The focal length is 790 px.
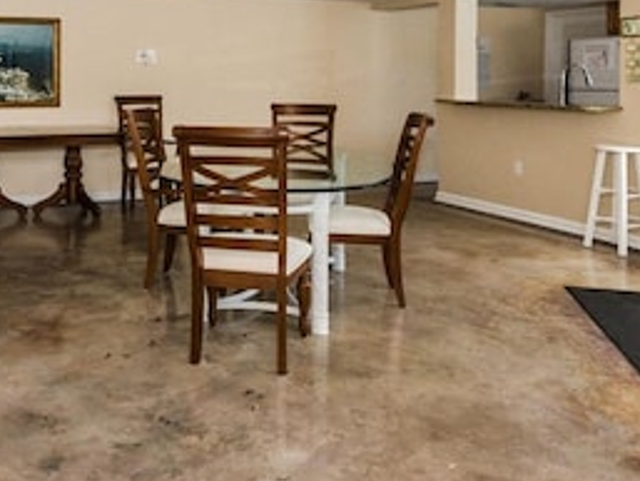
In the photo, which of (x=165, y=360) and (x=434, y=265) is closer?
(x=165, y=360)

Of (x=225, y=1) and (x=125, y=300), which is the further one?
(x=225, y=1)

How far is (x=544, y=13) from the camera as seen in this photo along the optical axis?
31.1ft

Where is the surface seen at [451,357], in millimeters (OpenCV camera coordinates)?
(537, 494, 3642)

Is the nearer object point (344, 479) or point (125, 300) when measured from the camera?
point (344, 479)

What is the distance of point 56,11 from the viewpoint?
6739mm

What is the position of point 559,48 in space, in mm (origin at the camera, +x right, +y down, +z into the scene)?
(2600, -2177, 9436)

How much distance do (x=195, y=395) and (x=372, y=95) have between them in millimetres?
6085

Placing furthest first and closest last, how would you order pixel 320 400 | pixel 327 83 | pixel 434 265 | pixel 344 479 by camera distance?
pixel 327 83 → pixel 434 265 → pixel 320 400 → pixel 344 479

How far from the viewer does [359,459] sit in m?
2.63

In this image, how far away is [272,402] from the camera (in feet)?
9.91

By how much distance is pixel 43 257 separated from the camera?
5.11 m

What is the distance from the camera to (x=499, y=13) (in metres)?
9.32

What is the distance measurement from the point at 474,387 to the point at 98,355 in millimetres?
1542

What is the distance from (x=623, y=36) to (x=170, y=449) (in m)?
4.73

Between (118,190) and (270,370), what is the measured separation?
450 cm

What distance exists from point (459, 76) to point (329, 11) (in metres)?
1.57

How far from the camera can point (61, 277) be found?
15.2 feet

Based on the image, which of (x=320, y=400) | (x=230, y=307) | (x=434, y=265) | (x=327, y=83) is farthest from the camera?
(x=327, y=83)

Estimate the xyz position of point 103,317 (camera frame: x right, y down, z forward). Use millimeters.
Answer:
(-1096, 391, 3903)

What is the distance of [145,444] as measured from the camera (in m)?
2.60

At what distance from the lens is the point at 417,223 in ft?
22.7

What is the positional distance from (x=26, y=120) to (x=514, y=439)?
5335mm
